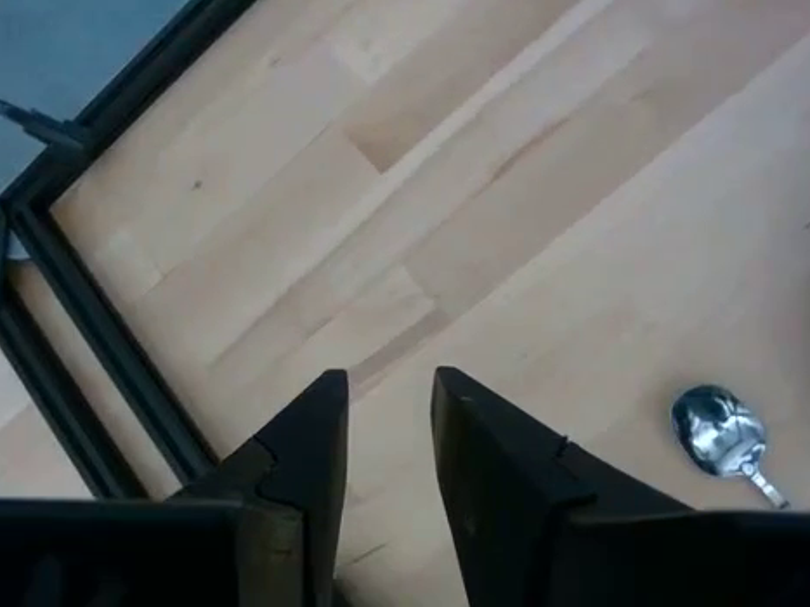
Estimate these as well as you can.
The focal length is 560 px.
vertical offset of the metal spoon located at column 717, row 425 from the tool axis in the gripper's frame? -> down by 9.7 centimeters
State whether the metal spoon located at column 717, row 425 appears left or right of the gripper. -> right
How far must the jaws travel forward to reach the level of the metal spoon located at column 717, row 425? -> about 14.2 centimeters
